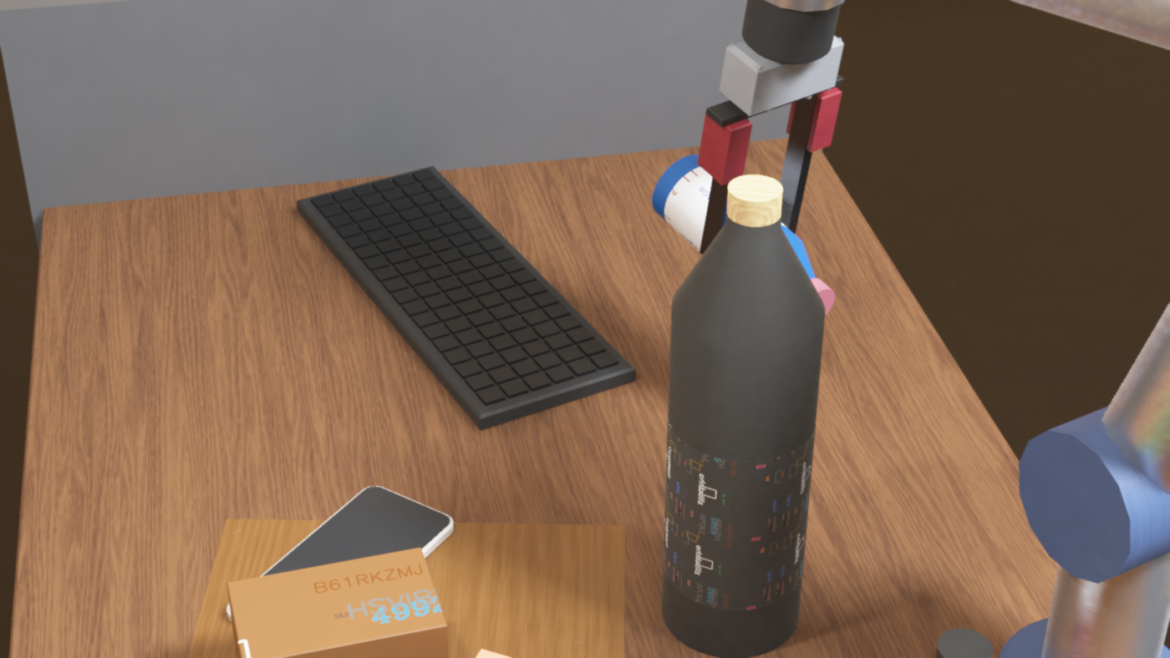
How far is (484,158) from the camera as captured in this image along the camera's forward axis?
1700mm

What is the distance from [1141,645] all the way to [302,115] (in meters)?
0.88

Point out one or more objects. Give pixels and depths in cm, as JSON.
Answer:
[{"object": "bottle", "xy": [740, 433], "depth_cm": 108.3}]

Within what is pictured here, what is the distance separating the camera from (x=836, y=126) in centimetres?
317.9

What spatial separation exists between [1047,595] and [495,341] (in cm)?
45.5

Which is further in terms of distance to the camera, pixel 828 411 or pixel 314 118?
pixel 314 118

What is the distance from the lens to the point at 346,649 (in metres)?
1.08

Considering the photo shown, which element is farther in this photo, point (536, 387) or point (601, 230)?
point (601, 230)

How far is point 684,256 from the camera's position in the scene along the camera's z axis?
5.174 ft

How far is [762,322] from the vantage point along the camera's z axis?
1.05 m

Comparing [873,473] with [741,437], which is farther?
[873,473]

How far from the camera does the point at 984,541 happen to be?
4.180ft

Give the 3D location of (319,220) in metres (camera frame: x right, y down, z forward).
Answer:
(-0.224, -0.092, 1.598)

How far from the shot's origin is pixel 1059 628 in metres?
1.08

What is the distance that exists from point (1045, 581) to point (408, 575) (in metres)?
0.42

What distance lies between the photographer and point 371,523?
50.20 inches

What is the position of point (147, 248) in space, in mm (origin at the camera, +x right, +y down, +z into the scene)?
(-366, -67, 1586)

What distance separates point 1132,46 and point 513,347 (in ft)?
7.62
